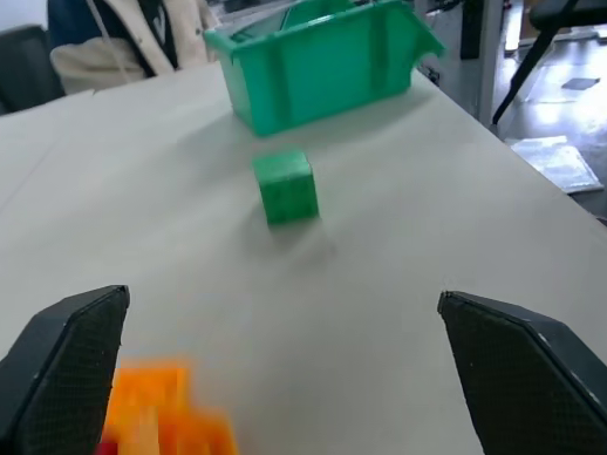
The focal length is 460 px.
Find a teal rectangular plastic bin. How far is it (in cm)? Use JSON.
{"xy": [279, 86], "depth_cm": 37.3}
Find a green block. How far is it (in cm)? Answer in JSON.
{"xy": [284, 175], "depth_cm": 27.3}
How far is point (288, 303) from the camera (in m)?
0.234
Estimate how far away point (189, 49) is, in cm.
92.2
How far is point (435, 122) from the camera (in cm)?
37.0
